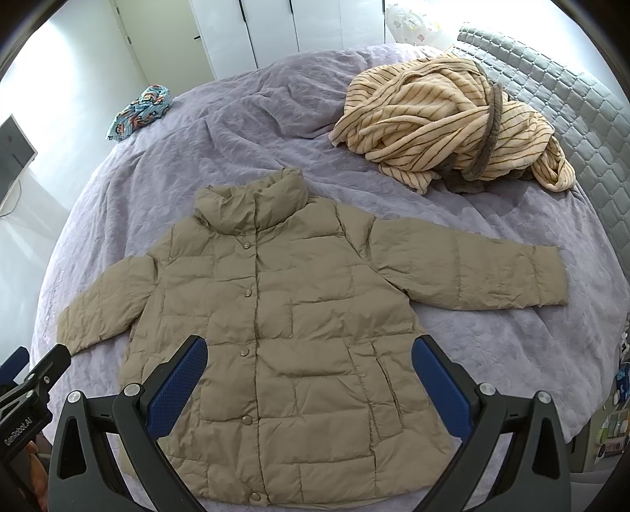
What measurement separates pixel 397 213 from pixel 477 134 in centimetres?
25.1

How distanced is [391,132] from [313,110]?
296 mm

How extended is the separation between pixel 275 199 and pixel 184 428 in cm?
43.3

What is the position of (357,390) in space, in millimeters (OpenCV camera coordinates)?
(67, 168, 302)

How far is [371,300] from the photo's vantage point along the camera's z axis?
36.8 cm

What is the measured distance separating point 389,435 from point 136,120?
153.3 cm

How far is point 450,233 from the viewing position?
418 millimetres

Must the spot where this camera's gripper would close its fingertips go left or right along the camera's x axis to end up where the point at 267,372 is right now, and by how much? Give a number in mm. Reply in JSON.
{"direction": "left", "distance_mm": 61}

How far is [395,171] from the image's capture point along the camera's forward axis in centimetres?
51.5

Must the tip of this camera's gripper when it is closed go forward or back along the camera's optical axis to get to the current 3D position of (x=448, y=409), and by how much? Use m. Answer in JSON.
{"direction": "back", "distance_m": 0.061}

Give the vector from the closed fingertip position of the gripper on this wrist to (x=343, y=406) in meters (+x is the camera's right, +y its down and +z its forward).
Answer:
(0.045, 0.150, 0.162)

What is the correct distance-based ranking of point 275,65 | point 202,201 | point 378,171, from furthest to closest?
point 275,65 > point 378,171 > point 202,201

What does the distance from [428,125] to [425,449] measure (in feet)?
1.844

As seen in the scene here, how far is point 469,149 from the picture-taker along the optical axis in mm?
369

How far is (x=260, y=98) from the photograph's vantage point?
2.048 feet

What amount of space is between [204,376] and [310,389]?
158 millimetres

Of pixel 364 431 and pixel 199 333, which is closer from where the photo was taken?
pixel 364 431

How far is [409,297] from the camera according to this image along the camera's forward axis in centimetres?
37.4

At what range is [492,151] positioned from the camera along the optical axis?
348 millimetres

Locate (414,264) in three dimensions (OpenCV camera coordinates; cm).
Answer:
(18.0, -0.8, 38.8)

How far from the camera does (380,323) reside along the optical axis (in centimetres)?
35.2

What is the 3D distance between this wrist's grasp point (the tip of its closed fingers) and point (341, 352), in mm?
228

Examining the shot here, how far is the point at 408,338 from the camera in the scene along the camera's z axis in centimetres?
33.9

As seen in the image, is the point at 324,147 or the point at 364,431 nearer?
the point at 364,431

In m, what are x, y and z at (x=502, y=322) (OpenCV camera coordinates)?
(0.359, 0.100, 0.338)

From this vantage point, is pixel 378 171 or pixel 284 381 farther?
pixel 378 171

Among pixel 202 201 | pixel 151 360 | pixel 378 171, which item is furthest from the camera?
pixel 378 171
